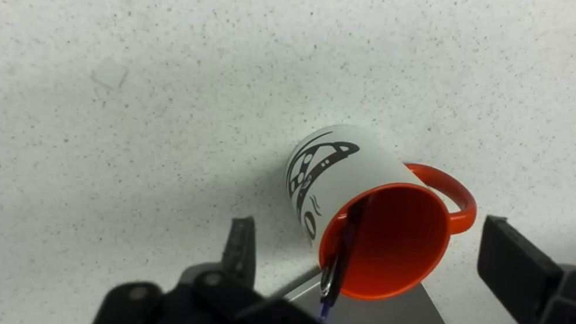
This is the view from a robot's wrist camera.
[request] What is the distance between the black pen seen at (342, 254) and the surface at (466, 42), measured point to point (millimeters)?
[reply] It's about 184 mm.
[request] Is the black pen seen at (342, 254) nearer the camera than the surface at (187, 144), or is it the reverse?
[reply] Looks like the black pen seen at (342, 254).
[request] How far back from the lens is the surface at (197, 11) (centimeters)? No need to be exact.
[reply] I'd estimate 27 cm.
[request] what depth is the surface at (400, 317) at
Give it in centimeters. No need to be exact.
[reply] 39 cm, roughly.
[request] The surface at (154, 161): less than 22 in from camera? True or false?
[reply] true
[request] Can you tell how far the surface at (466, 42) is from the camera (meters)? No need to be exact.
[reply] It's 0.32 m away.
